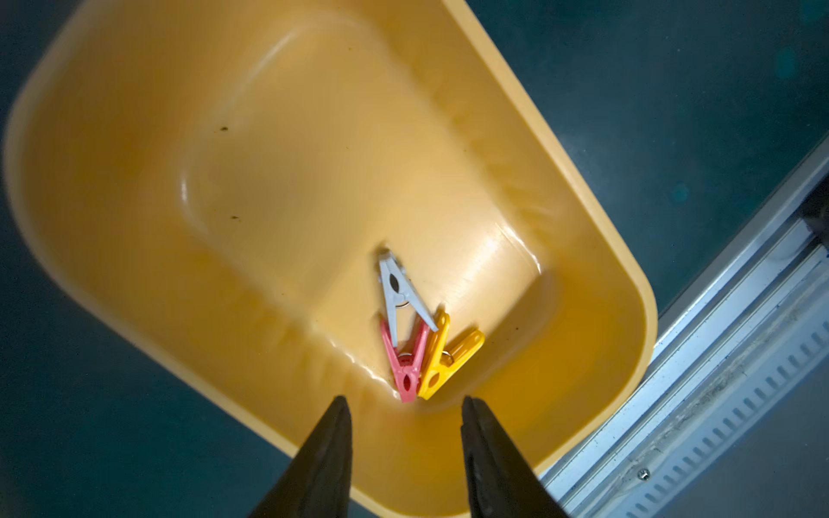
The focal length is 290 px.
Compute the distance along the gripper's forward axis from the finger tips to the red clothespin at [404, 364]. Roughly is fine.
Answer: 0.08 m from the fingertips.
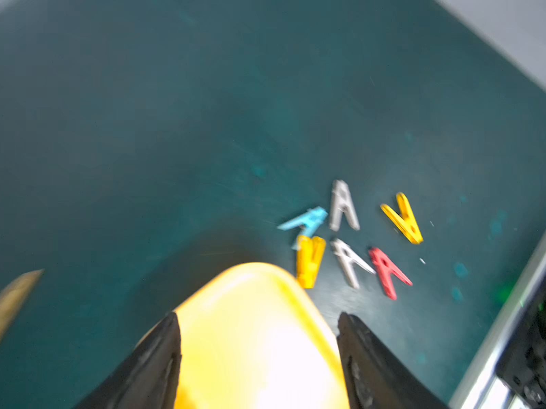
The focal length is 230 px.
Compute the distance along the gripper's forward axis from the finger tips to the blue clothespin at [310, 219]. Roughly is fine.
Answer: 0.18 m from the fingertips.
